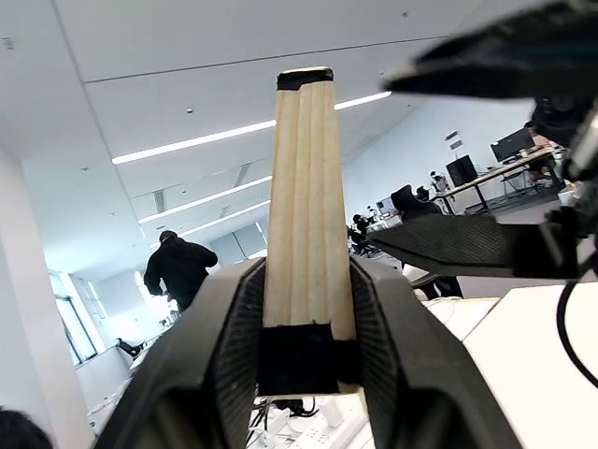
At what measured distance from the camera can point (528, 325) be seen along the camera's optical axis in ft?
1.846

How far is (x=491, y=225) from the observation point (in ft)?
0.423

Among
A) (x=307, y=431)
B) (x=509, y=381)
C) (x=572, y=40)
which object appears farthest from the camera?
(x=307, y=431)

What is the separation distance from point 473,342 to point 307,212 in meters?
0.646

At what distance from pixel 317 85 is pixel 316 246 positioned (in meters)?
0.083

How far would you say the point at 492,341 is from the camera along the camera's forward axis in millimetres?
571

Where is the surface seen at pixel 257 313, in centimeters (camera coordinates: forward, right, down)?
(8.3, -1.4, 2.0)

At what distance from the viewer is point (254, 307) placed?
8.0 centimetres

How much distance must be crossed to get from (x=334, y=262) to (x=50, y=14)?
93.25 inches

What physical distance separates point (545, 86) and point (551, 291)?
716 mm

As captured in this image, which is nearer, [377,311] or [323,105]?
[377,311]

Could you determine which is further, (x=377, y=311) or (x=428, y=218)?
(x=428, y=218)

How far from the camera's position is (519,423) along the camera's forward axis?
38.1 centimetres

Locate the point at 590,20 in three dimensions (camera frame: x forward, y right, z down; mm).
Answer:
(90, 96, -76)

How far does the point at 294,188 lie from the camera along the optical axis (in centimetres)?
10.9

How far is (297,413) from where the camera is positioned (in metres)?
0.674

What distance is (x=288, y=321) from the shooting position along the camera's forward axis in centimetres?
8.7

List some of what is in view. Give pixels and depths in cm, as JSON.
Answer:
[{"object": "loose crossbar", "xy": [306, 186], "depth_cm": 10.9}]
